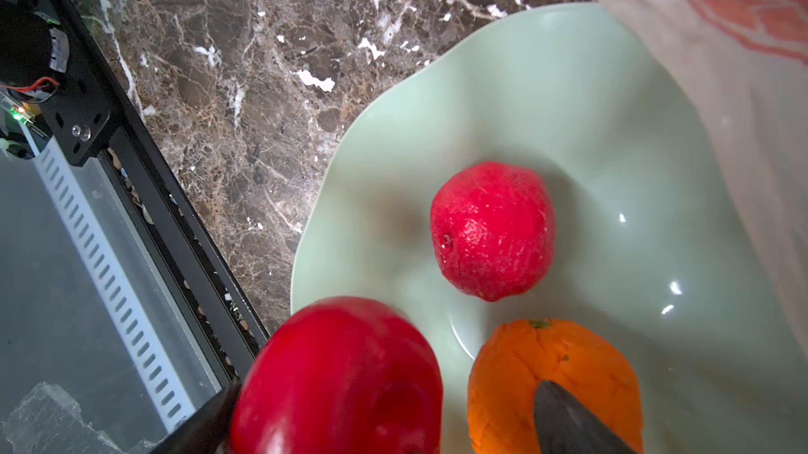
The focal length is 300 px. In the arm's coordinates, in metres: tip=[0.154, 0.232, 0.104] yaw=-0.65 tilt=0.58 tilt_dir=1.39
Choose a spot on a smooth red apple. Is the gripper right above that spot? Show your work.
Smooth red apple: at (340, 390)
Where the gripper would land: (391, 396)
Gap right in the image ≈ -0.003 m
Gap up in the image ≈ 0.015 m
Image right, in the arm's axes = (cos(yaw), sin(yaw)) = (cos(-0.65), sin(-0.65)) = (0.796, -0.605)
Image up, in the arm's axes = (-sin(yaw), cos(yaw)) = (0.605, 0.796)
Move = gap right · image right + gap up · image up = -0.003 · (0.796, -0.605) + 0.015 · (0.605, 0.796) = (0.007, 0.014) m
Goal = tip + move = (0.154, 0.232) + (0.007, 0.014) = (0.161, 0.246) m
Distance to move = √(0.007² + 0.014²) = 0.016 m
Lined up (within 0.02 m)? 0.016 < 0.02, so yes
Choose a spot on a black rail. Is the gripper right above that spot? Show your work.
Black rail: at (151, 158)
Where the gripper would land: (391, 396)
Gap right in the image ≈ -0.241 m
Gap up in the image ≈ 0.108 m
Image right, in the arm's axes = (cos(yaw), sin(yaw)) = (cos(-0.65), sin(-0.65)) = (0.796, -0.605)
Image up, in the arm's axes = (-sin(yaw), cos(yaw)) = (0.605, 0.796)
Move = gap right · image right + gap up · image up = -0.241 · (0.796, -0.605) + 0.108 · (0.605, 0.796) = (-0.126, 0.232) m
Goal = tip + move = (0.154, 0.232) + (-0.126, 0.232) = (0.028, 0.464) m
Distance to move = √((-0.126)² + 0.232²) = 0.264 m
Lined up (within 0.02 m)? 0.264 ≥ 0.02, so no
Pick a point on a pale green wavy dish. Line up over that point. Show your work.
Pale green wavy dish: at (543, 89)
Where the gripper would land: (391, 396)
Gap right in the image ≈ 0.053 m
Gap up in the image ≈ 0.104 m
Image right, in the arm's axes = (cos(yaw), sin(yaw)) = (cos(-0.65), sin(-0.65)) = (0.796, -0.605)
Image up, in the arm's axes = (-sin(yaw), cos(yaw)) = (0.605, 0.796)
Move = gap right · image right + gap up · image up = 0.053 · (0.796, -0.605) + 0.104 · (0.605, 0.796) = (0.105, 0.051) m
Goal = tip + move = (0.154, 0.232) + (0.105, 0.051) = (0.259, 0.283) m
Distance to move = √(0.105² + 0.051²) = 0.117 m
Lined up already (within 0.02 m)? 0.117 ≥ 0.02, so no
